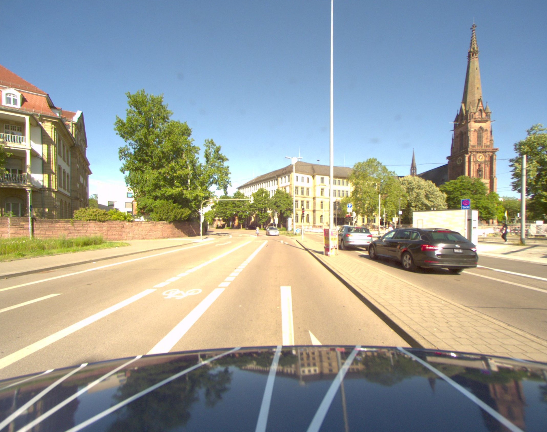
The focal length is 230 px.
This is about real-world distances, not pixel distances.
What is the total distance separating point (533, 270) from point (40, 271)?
754 inches

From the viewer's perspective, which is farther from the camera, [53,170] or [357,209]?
[357,209]

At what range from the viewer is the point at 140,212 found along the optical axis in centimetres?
5740

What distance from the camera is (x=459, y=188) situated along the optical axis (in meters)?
76.5

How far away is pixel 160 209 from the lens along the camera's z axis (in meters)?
30.9

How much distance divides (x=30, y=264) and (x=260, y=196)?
70.4 m

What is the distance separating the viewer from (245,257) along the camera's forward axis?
1290cm

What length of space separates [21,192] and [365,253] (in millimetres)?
39610

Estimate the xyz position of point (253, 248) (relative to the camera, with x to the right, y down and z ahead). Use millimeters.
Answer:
(-1478, 2528, 17603)

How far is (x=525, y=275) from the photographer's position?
7.74 m

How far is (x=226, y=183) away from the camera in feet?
116

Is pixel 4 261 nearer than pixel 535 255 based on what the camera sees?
Yes

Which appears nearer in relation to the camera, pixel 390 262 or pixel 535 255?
pixel 390 262

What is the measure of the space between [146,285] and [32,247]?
11920 mm

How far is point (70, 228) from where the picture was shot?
22580mm

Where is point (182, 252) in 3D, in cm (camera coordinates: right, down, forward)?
(-640, 260, 1666)

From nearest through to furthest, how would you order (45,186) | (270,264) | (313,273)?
(313,273), (270,264), (45,186)

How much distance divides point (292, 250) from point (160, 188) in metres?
24.9

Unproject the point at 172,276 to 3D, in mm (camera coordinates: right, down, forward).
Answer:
(-3547, 2170, 8246)

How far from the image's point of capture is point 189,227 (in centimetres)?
3607

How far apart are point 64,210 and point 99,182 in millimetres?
48664

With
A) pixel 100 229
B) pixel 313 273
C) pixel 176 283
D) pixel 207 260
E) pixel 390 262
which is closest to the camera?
pixel 176 283

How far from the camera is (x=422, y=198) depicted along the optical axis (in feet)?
205
